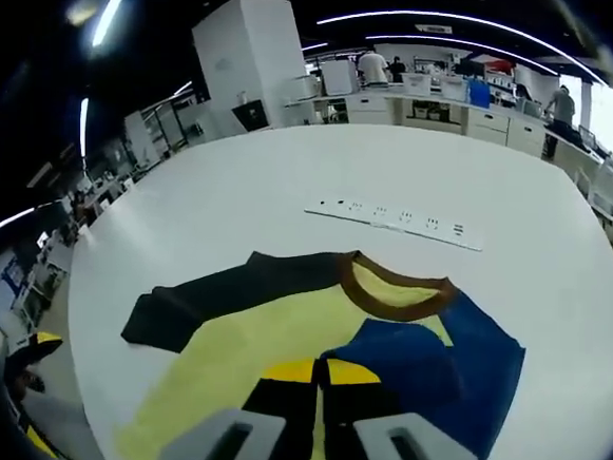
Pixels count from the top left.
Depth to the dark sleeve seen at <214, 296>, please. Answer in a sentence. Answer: From the viewpoint of this photo, the dark sleeve seen at <214, 296> is 10.8 inches away.
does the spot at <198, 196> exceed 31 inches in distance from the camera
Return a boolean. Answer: False
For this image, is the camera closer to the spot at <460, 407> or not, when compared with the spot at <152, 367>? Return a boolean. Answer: True
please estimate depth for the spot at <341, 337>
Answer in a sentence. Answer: The spot at <341, 337> is at a depth of 7.8 inches.
